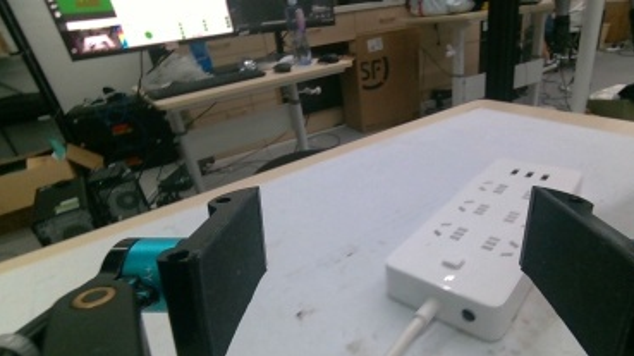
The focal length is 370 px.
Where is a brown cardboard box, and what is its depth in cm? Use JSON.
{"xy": [380, 81], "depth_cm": 261.2}
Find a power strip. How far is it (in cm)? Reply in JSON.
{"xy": [452, 265], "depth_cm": 25.2}
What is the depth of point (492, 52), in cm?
139.5
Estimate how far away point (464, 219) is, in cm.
30.2
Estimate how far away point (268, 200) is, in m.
0.436
